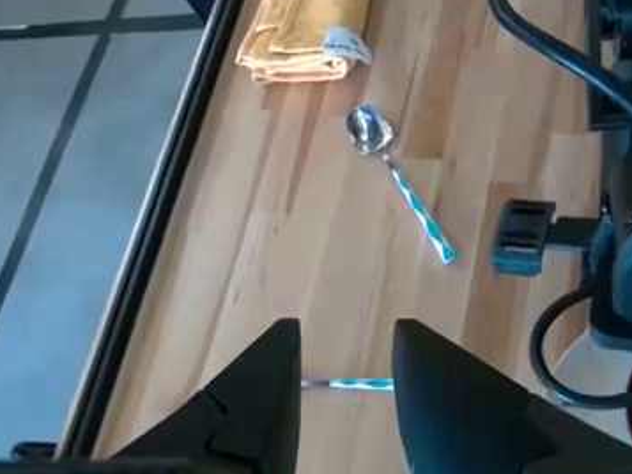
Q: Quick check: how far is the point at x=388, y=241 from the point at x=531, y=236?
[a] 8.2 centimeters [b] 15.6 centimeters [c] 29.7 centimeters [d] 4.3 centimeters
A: [b]
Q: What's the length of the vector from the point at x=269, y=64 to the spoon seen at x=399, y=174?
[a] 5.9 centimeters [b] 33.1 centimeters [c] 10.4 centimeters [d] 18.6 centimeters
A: [d]
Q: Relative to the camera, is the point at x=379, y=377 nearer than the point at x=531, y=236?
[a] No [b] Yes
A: [a]
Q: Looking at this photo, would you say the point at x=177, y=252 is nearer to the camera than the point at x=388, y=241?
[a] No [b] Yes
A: [a]
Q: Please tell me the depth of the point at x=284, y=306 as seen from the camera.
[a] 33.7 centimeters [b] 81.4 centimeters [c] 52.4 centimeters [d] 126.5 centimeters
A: [c]
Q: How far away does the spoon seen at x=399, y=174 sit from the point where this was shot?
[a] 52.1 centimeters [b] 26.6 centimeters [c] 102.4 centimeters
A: [a]
